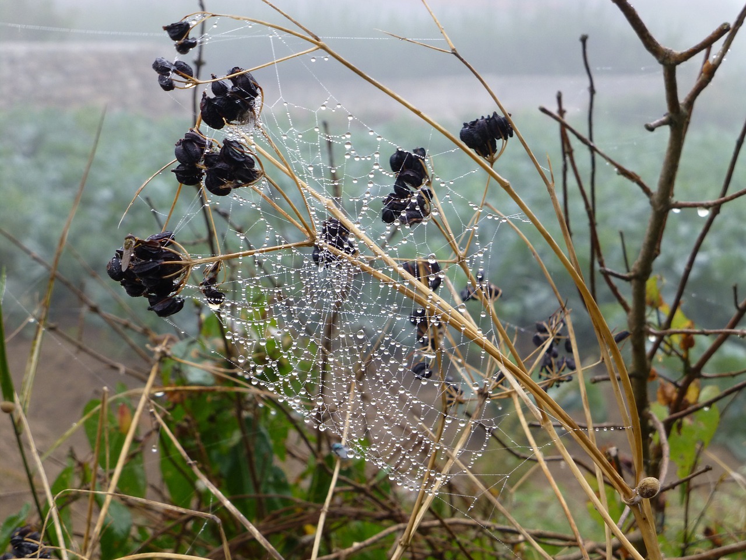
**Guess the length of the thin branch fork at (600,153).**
2.3 inches

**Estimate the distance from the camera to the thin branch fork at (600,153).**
14.0 inches

